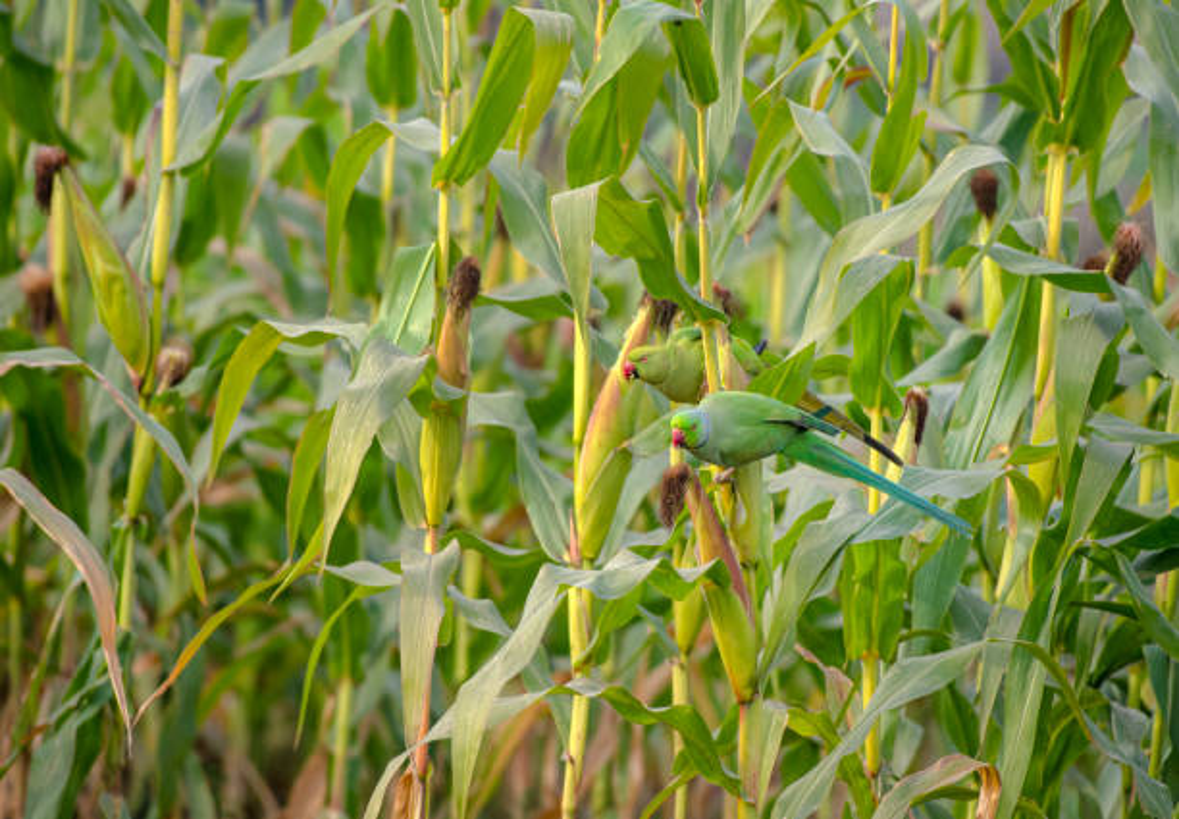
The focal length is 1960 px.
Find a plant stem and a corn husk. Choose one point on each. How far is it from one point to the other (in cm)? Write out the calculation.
Plant stem: pixel (442, 189), depth ≈ 238.2 cm
Corn husk: pixel (447, 411), depth ≈ 236.2 cm
Difference in the image plane ≈ 27.0 cm
Depth difference = 238.2 − 236.2 = 2.0 cm
Straight-line distance = √(difference in the image plane² + depth difference²) = √(27.0² + 2.0²) = 27.1 cm
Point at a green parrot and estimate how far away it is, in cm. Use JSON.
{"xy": [779, 434], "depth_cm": 199.4}
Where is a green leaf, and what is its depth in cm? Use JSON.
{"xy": [363, 421], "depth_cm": 214.8}
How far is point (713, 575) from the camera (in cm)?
213.6
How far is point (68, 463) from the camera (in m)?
2.950
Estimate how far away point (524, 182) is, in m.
2.482
